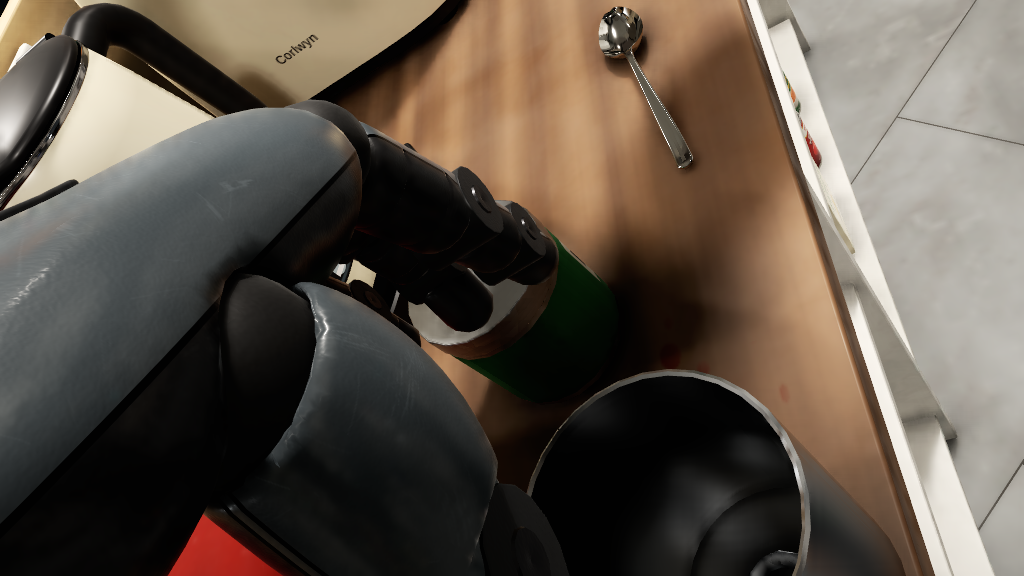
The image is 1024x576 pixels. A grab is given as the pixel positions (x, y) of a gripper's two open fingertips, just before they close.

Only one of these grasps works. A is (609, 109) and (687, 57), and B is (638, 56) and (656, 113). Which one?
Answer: A

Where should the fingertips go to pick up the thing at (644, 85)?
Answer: [[629, 107], [674, 80]]

